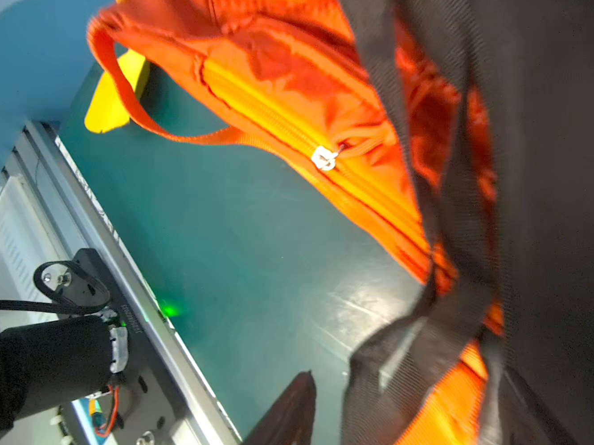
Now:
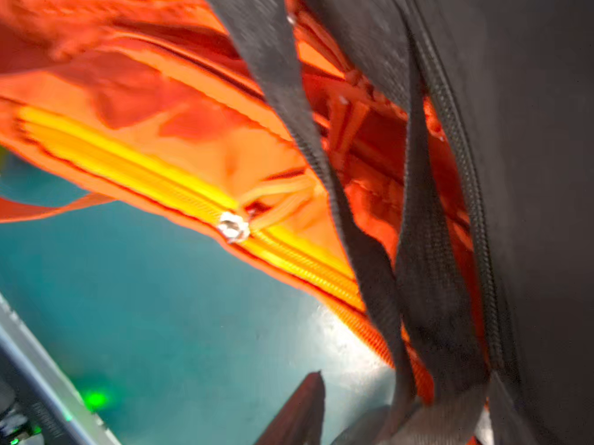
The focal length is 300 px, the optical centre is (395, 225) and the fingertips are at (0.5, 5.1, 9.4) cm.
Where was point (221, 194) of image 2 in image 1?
[319, 134]
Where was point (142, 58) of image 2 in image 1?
[280, 37]
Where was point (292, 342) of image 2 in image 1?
[335, 277]
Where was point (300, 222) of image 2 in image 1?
[371, 160]
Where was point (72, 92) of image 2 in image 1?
[238, 53]
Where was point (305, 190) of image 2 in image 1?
[379, 137]
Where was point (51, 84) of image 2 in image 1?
[226, 46]
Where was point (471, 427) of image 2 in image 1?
[473, 322]
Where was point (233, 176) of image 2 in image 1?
[330, 124]
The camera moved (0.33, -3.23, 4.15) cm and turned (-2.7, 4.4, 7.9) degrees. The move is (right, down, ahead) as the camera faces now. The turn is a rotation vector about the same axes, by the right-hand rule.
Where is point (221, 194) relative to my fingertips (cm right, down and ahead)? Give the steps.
Same point in image 1: (319, 134)
Lens distortion: small, but non-square pixels can throw off triangulation
Estimated depth ~ 10.5 cm
Right of the camera = (x - centre x) * depth / focal length = (221 - 395) * 10.5 / 300 = -6.1 cm
Down from the camera = (y - centre y) * depth / focal length = (194 - 225) * 10.5 / 300 = -1.1 cm
Offset = (right, down, depth) - fingertips = (-6.1, -1.1, 10.5) - (0.5, 5.1, 9.4) = (-6.6, -6.2, 1.1) cm
Would closing now pinch that exact spot? no
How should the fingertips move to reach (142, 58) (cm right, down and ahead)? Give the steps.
Same point in image 1: (280, 37)
Lens distortion: small
Corrected for the turn = (280, 37) rotated by (2.7, -4.4, -7.9) degrees = (221, 30)
Shift in x = 221 - 142 = 79 px
Pixels from centre = 221 - 395 = -174 px
Depth = (focal length * move right - pixels from centre * move ahead) / shift = (300 * 0.33 - (-174) * 4.15) / 79 = (99 - (-722.1)) / 79 = 821.1 / 79 = 10.4 cm
Right of the camera ~ -8.8 cm
Down from the camera ~ -5.4 cm
Offset = (right, down, depth) - fingertips = (-8.8, -5.4, 10.4) - (0.5, 5.1, 9.4) = (-9.3, -10.5, 1.0) cm
Would closing now pinch that exact spot? no
